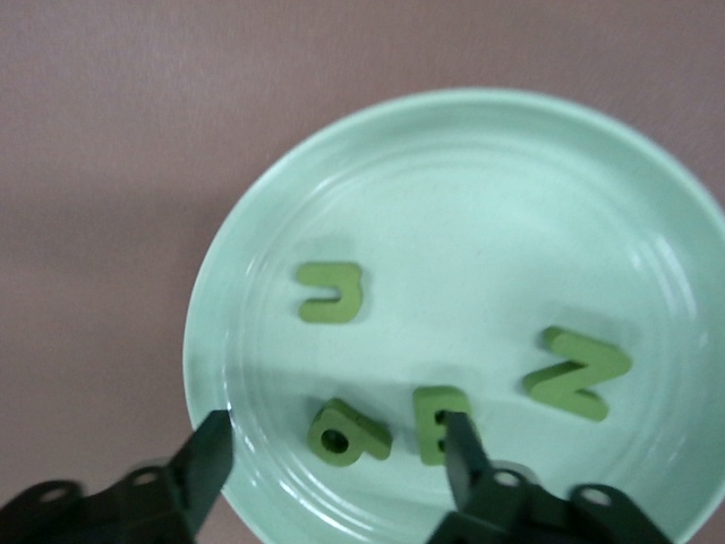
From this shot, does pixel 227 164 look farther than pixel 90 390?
No

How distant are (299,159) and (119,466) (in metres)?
0.17

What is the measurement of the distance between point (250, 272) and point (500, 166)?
98mm

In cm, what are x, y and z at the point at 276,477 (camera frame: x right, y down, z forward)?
(-3.7, 8.3, 18.1)

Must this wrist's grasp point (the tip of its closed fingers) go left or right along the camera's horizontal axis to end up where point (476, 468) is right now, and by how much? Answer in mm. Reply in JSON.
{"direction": "right", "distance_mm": 40}

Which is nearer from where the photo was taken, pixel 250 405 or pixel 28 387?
pixel 250 405

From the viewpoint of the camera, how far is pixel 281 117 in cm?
16.5

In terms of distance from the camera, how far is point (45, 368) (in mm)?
197

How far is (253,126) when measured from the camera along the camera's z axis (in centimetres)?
16.7

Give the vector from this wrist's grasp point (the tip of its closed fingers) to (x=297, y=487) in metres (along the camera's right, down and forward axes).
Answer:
(-0.019, 0.027, 0.021)

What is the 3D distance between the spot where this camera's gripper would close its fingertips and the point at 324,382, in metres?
0.03

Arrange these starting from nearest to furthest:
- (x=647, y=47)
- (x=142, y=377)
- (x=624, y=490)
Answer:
(x=647, y=47) < (x=624, y=490) < (x=142, y=377)

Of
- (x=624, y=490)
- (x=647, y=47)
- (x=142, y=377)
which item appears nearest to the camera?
(x=647, y=47)

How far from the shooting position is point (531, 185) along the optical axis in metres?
0.15

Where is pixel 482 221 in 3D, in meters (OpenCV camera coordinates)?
(0.042, -0.020, 0.160)

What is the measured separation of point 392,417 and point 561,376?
68mm

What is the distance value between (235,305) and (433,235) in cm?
7.9

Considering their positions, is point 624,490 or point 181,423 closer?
point 624,490

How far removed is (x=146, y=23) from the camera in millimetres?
163

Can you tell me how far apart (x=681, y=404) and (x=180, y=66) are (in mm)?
225

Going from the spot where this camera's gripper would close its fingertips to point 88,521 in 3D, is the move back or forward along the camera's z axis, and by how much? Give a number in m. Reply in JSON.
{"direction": "back", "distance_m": 0.064}

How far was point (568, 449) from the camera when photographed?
0.575 ft

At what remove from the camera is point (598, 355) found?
0.16 meters

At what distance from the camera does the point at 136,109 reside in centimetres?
16.9

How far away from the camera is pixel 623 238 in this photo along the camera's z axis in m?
0.15

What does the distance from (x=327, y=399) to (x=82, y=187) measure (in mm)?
133

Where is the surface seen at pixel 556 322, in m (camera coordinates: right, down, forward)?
(0.072, 0.017, 0.165)
